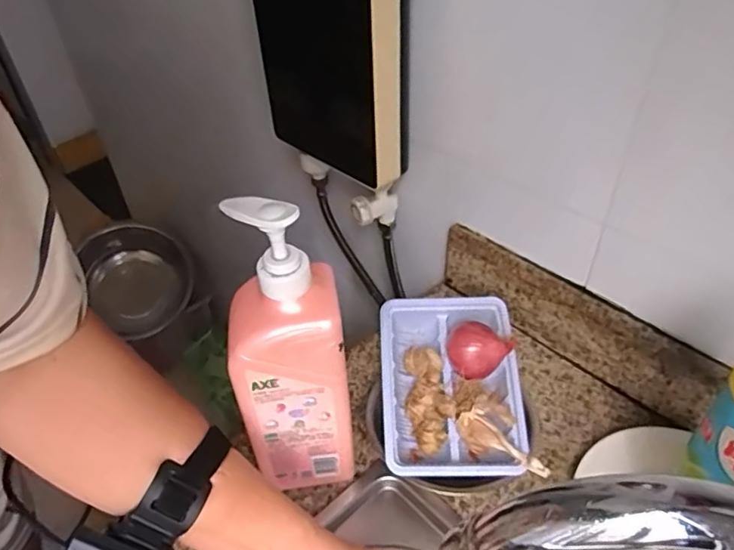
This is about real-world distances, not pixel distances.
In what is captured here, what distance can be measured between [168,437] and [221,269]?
3.701 ft

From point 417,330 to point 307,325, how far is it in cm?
21.0

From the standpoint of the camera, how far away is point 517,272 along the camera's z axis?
60.1 cm

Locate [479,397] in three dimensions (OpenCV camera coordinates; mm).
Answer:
(99, 109, 514)

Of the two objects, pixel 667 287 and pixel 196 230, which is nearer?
pixel 667 287

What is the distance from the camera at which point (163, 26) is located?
1.23 metres

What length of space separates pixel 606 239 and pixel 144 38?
116.2 cm

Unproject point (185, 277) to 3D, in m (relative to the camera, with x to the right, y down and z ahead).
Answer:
(-0.466, 0.007, 1.436)

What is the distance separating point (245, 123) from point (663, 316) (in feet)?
3.30

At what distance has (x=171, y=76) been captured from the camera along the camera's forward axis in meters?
1.30

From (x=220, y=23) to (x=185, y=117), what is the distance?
30.4 cm

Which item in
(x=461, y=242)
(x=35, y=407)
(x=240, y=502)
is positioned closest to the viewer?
(x=35, y=407)

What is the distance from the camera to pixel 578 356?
0.59 meters

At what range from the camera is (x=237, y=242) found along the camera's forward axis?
1.46 meters

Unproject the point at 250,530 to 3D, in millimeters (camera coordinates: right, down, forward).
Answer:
(-75, 164, 361)

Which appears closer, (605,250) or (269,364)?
(269,364)

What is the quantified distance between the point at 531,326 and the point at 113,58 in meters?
1.23

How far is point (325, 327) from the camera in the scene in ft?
1.24

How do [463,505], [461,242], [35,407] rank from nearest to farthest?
[35,407] → [463,505] → [461,242]

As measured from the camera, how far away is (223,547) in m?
0.36

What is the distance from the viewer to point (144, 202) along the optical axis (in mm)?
1545

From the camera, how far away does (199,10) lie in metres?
1.14

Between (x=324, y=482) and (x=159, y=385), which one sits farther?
(x=324, y=482)
